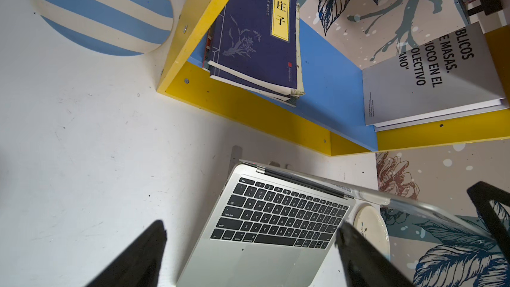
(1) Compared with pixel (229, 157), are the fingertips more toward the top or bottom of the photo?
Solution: Bottom.
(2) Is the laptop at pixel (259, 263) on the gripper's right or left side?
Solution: right
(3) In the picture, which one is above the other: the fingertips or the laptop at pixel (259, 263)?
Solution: The fingertips.
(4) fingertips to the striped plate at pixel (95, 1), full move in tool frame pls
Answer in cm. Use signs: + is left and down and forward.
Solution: (26.2, -9.7, 31.4)
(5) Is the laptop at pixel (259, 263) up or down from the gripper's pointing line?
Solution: down
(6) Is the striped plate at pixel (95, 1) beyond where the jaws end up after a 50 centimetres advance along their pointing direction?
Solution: No.
